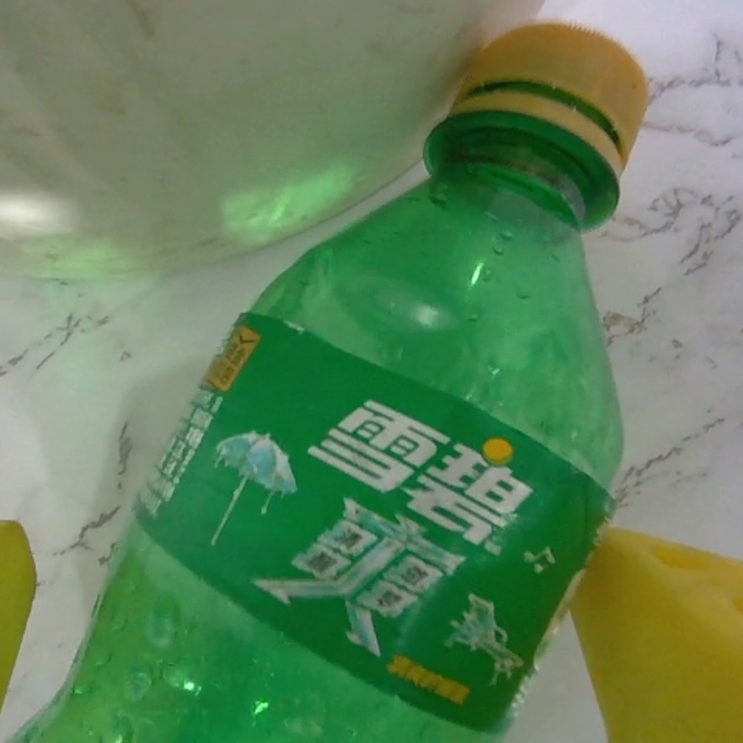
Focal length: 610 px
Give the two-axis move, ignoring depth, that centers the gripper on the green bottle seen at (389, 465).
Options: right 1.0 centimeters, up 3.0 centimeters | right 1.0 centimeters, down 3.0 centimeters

right 1.0 centimeters, up 3.0 centimeters

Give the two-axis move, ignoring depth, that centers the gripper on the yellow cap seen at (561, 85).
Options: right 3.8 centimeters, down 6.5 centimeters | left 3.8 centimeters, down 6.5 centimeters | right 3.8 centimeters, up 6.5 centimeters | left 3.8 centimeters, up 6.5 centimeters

right 3.8 centimeters, up 6.5 centimeters

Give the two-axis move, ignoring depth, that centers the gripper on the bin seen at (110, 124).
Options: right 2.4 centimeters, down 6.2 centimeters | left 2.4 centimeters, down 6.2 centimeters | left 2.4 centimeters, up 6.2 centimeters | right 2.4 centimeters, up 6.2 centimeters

left 2.4 centimeters, up 6.2 centimeters

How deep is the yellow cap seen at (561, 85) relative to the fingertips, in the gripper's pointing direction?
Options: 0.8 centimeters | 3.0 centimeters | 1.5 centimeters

3.0 centimeters

